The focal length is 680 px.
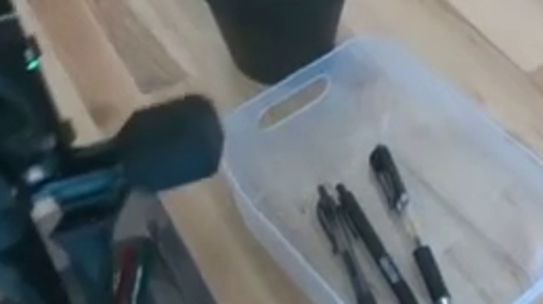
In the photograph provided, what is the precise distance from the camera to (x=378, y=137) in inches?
19.33

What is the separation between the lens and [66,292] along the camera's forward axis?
32.7 cm

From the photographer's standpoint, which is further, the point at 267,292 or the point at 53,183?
the point at 267,292

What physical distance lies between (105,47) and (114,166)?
12.17 inches

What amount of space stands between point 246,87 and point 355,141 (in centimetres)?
10.3

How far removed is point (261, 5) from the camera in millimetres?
459

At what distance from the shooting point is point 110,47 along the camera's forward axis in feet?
1.90

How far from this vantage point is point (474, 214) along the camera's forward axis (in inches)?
17.60

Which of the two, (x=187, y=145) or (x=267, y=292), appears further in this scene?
(x=267, y=292)

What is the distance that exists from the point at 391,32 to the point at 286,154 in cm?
16.5

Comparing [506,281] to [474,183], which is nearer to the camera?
[506,281]

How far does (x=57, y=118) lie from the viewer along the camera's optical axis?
0.979ft

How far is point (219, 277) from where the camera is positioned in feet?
1.43

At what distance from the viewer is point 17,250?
0.28m

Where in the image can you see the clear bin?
[483, 177]

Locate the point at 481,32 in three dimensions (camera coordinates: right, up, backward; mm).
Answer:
(171, 96, -557)

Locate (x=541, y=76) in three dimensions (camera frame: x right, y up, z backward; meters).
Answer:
(0.209, 0.058, -0.523)

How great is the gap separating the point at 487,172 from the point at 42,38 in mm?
379
